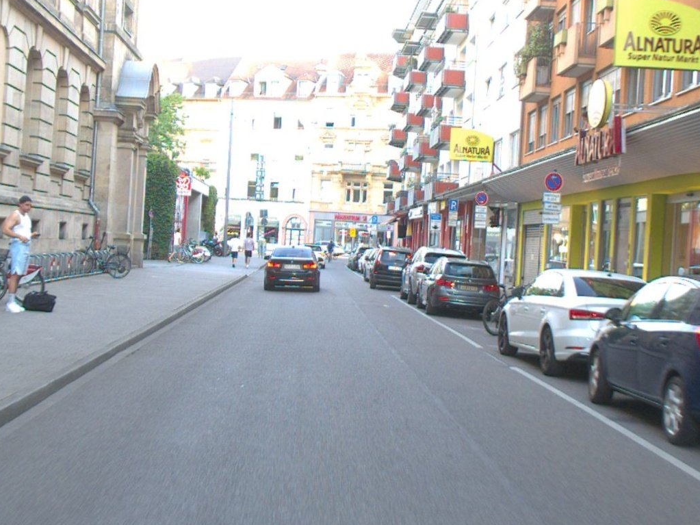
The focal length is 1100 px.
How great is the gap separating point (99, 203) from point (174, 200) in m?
22.6

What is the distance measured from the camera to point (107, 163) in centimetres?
3746

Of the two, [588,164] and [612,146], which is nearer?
[612,146]

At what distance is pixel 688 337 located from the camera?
9874 millimetres

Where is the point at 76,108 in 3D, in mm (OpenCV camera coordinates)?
(-8538, -4597, 34289)

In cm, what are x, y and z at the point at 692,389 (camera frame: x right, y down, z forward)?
(294, 104, 957)

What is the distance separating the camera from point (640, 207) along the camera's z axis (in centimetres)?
2731

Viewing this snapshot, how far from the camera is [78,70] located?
1345 inches

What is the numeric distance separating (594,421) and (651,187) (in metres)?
16.7

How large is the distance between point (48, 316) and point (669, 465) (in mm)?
11412

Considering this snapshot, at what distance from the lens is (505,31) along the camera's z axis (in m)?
48.1

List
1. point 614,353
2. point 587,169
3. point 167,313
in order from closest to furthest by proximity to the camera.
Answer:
point 614,353 < point 167,313 < point 587,169

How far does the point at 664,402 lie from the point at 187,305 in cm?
1389

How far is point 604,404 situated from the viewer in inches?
473

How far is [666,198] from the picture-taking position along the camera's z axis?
85.0ft

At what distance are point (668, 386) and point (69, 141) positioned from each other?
26.3m

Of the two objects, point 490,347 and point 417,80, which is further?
point 417,80

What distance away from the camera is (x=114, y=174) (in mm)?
37962

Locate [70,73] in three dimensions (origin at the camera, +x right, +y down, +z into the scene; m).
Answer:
(-8.43, -5.44, 33.08)

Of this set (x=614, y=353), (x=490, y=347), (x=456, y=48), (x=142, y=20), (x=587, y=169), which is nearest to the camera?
(x=614, y=353)

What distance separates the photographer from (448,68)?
219 feet

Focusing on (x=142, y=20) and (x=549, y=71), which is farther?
(x=142, y=20)

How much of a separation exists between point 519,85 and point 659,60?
2562cm
